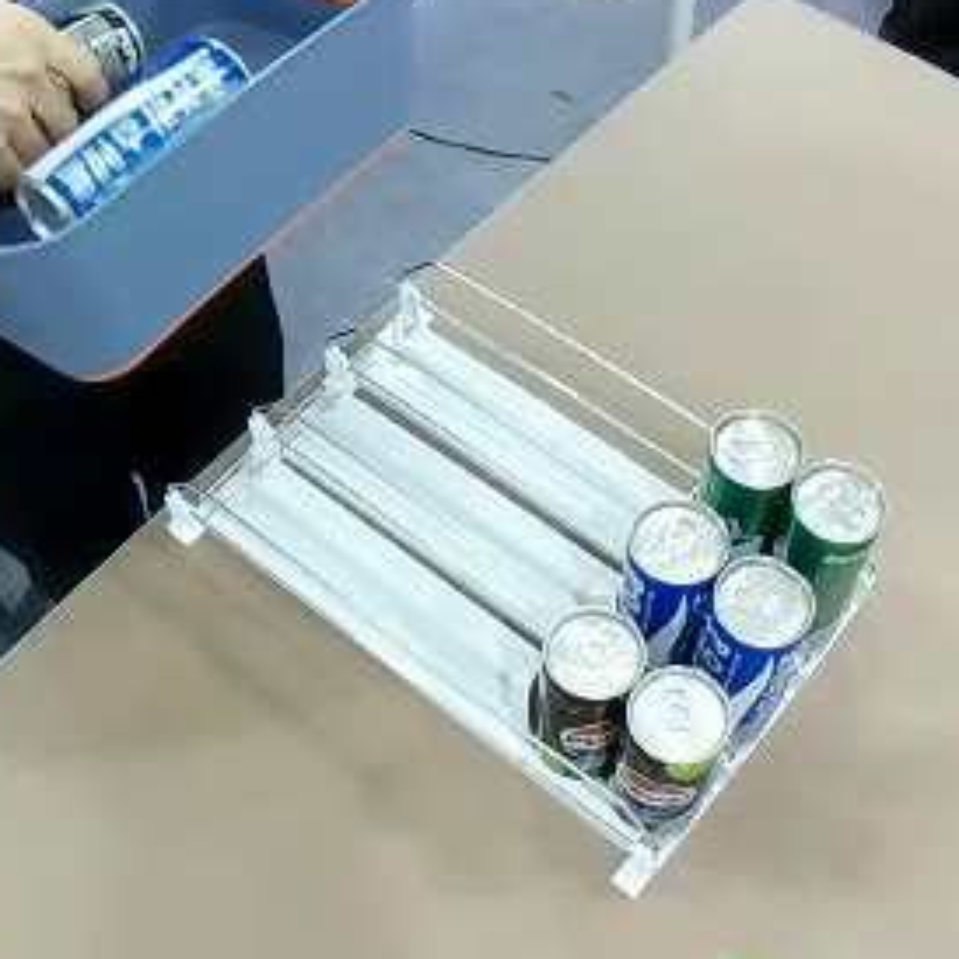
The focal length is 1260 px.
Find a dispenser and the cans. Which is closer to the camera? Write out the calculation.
Dispenser: pixel (442, 470), depth: about 81.6 cm
Cans: pixel (726, 621), depth: about 59.7 cm
Comparison: 59.7 < 81.6
Closer: cans
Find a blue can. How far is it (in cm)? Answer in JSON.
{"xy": [131, 138], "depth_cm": 57.8}
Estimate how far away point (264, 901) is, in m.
0.699
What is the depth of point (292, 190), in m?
0.611
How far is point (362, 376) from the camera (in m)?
0.858
